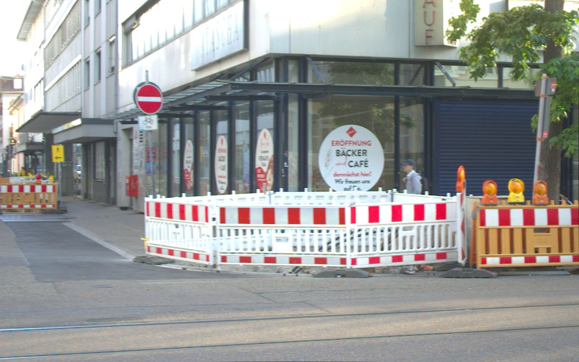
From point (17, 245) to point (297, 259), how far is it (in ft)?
27.4

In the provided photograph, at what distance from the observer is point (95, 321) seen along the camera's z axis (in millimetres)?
10489

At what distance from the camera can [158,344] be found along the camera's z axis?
9.04 m

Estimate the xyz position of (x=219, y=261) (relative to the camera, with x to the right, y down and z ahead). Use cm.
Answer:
(-106, 129, 1602)

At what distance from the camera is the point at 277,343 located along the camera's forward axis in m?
9.12

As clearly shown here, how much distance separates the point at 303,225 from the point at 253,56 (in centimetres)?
679

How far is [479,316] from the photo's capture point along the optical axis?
34.8 feet

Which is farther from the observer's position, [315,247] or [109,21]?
[109,21]

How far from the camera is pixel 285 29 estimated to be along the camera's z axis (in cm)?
1974

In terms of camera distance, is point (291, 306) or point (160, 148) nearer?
point (291, 306)

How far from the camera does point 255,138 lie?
2414cm

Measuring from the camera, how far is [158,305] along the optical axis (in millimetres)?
11588

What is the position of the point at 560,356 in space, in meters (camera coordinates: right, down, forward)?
(2.22, 1.45, 8.42)

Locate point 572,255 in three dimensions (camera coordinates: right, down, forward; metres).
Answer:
(4.28, 1.16, 15.52)

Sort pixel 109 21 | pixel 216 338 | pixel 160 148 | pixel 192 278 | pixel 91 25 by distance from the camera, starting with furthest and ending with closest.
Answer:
1. pixel 91 25
2. pixel 109 21
3. pixel 160 148
4. pixel 192 278
5. pixel 216 338

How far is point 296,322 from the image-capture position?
1028 cm

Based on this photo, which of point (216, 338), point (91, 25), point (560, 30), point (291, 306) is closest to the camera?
point (216, 338)

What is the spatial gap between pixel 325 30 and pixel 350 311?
9846mm

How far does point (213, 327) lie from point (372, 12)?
1158cm

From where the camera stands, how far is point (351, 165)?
812 inches

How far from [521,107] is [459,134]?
1.56 m

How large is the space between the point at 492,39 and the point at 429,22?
10.0 ft

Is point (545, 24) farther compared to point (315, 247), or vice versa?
point (315, 247)
